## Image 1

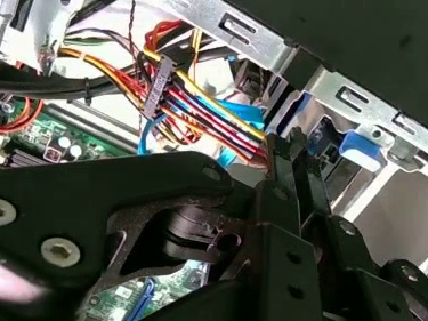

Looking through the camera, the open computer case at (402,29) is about 6 in away.
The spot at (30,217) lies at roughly 3 in from the camera.
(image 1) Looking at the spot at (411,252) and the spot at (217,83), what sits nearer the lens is the spot at (411,252).
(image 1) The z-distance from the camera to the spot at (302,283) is 3 in.
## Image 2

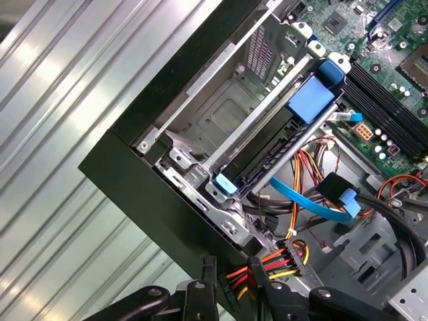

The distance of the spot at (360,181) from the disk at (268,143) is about 8 in.
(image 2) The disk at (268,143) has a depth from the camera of 7 in.
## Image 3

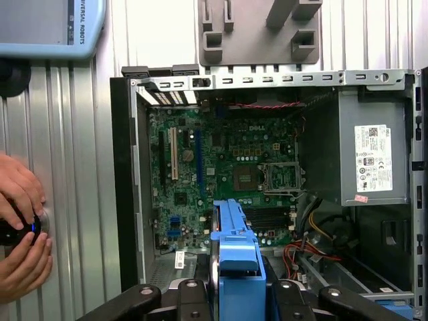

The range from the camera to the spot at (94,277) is 19 in.
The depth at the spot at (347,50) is 18 in.
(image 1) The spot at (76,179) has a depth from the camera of 4 in.
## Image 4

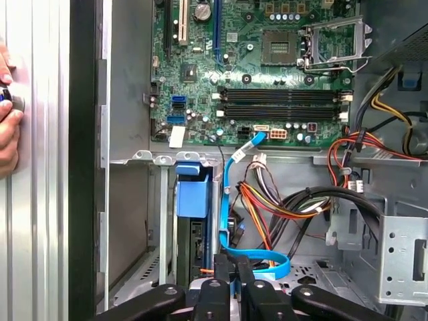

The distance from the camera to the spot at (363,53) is 11 in.
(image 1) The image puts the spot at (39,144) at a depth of 13 in.
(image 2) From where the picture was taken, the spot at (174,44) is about 14 in away.
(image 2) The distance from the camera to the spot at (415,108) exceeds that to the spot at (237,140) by 5 in.
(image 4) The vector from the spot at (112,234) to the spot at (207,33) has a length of 10 in.
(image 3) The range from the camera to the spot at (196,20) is 18 in.
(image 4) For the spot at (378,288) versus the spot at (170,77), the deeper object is the spot at (170,77).
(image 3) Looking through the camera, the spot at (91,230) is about 18 in away.
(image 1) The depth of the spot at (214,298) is 3 in.
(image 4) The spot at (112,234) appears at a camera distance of 9 in.
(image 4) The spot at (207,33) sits 13 in from the camera.
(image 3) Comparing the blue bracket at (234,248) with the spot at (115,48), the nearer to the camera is the blue bracket at (234,248).
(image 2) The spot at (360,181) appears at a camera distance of 13 in.
